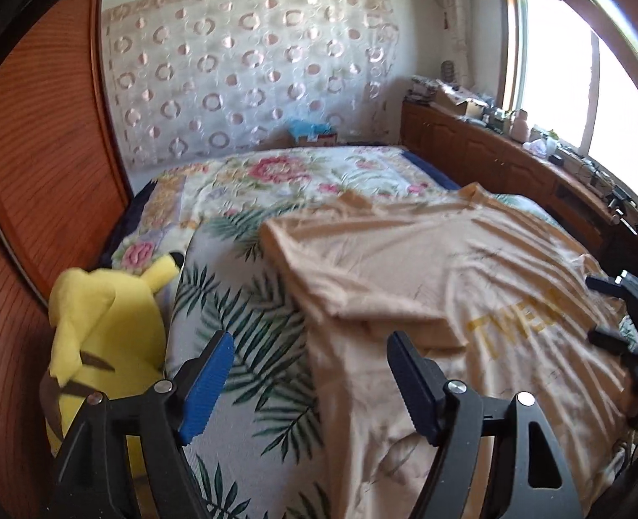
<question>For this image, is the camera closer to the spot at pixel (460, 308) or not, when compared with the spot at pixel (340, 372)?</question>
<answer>Nope</answer>
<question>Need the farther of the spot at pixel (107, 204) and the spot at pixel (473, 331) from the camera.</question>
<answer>The spot at pixel (107, 204)</answer>
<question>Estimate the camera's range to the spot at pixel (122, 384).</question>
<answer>260 mm</answer>
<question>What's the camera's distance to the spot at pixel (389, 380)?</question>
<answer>169 mm</answer>
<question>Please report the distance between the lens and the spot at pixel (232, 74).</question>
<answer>1409 mm</answer>
